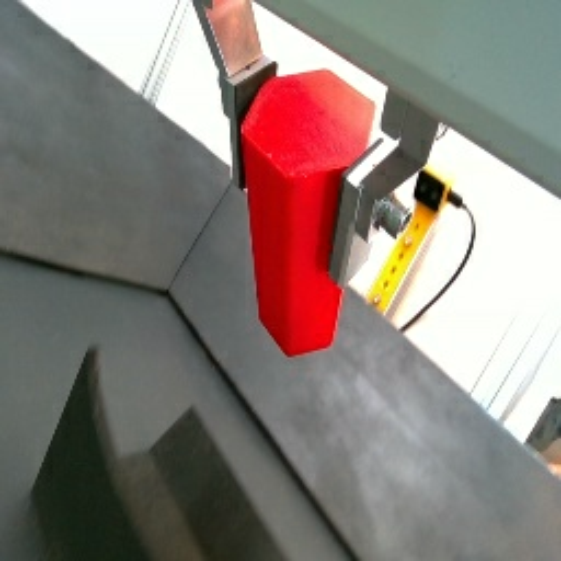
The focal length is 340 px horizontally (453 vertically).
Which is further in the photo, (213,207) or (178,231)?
(213,207)

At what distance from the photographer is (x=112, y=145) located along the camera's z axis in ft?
1.408

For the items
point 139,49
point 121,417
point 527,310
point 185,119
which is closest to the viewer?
point 121,417

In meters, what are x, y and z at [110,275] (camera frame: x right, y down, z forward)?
(-0.196, -0.007, 0.411)

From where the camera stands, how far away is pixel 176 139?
524 millimetres

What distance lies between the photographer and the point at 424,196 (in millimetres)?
490

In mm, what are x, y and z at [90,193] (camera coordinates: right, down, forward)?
(-214, -78, 399)

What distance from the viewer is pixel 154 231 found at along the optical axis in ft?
1.548

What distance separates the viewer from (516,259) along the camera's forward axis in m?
0.474

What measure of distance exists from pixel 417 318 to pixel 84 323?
45.2cm

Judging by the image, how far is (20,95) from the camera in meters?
0.348

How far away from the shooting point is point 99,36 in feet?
2.869

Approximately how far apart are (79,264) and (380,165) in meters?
0.371

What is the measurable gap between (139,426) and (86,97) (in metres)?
0.308

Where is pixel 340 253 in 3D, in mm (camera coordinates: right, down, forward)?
(25, -8, 127)

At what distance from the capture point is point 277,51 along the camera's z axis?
0.759m

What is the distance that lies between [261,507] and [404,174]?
26.3 centimetres

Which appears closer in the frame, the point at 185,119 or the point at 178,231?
the point at 178,231

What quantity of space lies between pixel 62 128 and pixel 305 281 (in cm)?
36.8

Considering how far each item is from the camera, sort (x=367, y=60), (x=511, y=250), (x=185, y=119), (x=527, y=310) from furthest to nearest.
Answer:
(x=185, y=119), (x=511, y=250), (x=527, y=310), (x=367, y=60)

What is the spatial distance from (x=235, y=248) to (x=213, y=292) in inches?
2.87

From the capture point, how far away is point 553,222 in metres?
0.459
